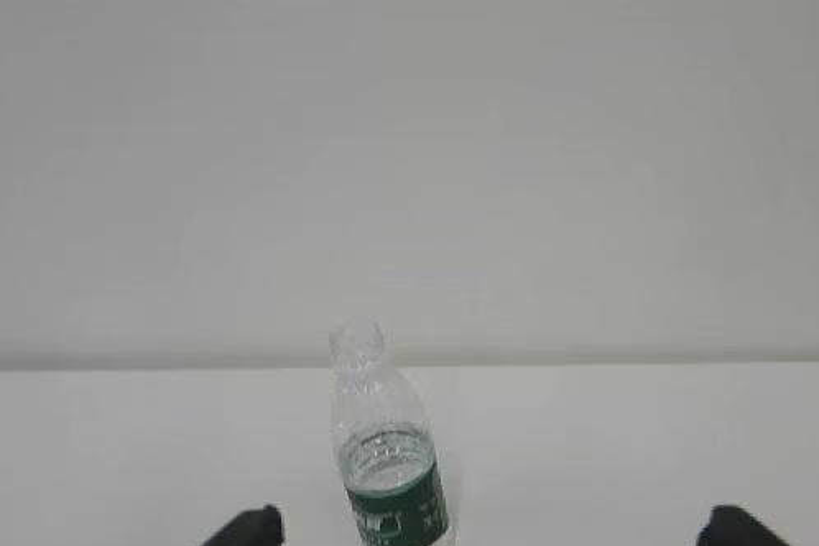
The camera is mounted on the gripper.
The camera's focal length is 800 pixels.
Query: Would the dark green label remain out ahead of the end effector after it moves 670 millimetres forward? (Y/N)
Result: N
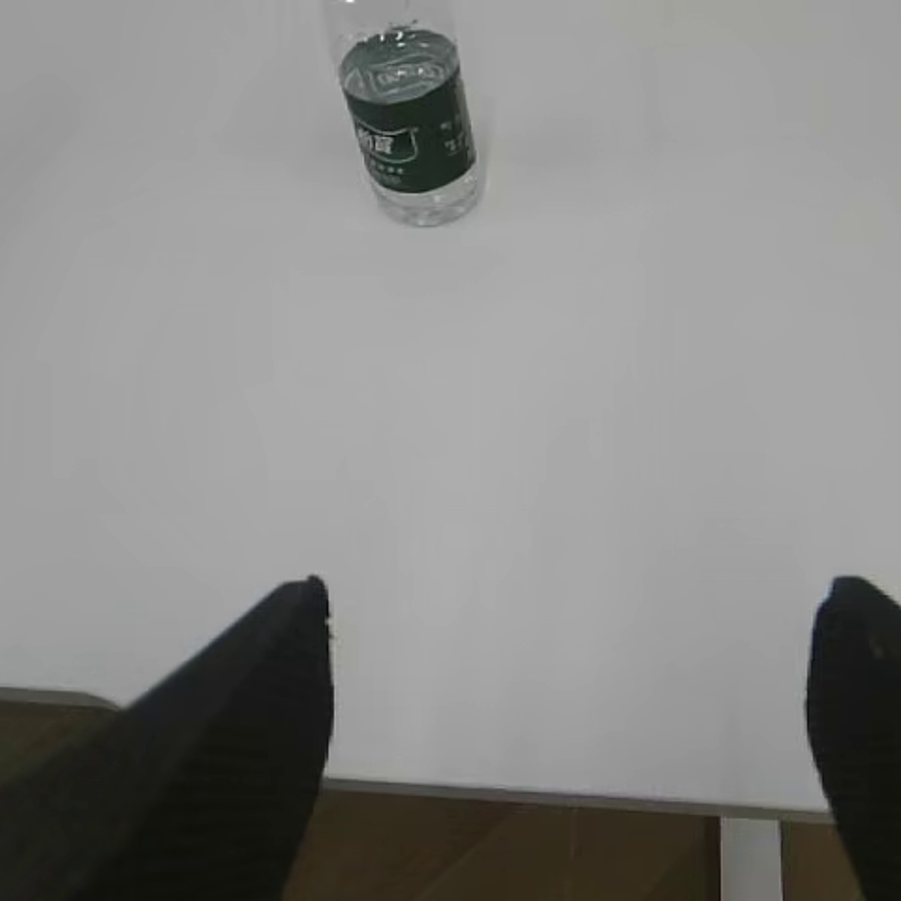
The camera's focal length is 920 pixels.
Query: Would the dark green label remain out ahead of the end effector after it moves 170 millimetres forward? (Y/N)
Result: Y
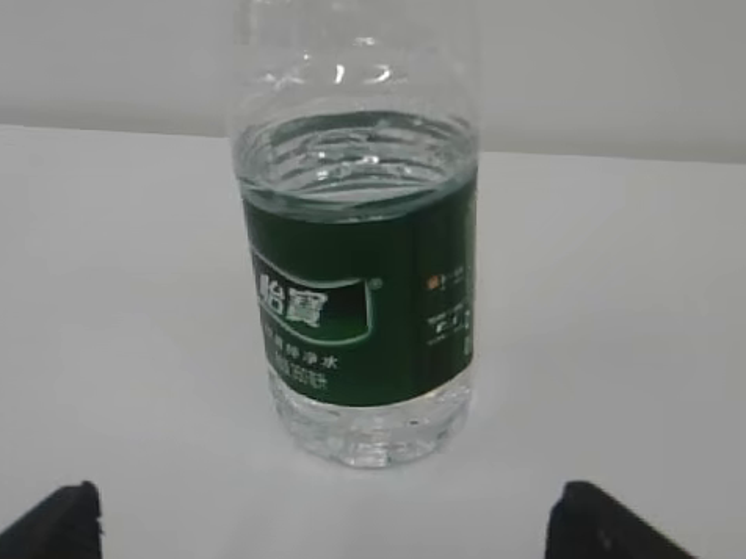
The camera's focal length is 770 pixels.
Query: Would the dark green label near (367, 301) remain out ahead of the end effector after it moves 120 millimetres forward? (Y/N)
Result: N
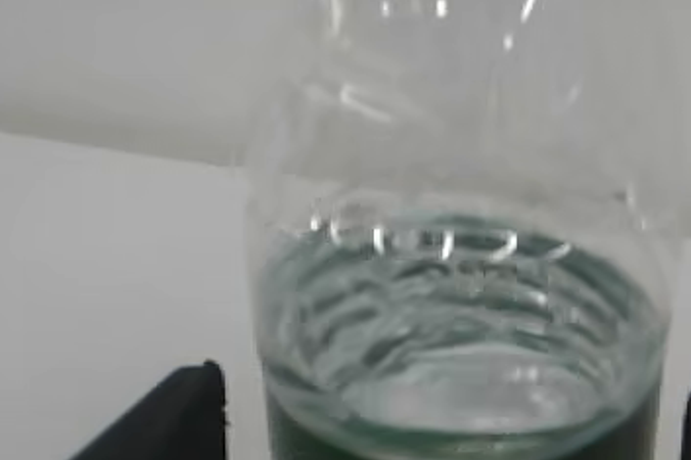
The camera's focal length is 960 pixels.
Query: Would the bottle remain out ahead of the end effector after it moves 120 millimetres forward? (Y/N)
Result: Y
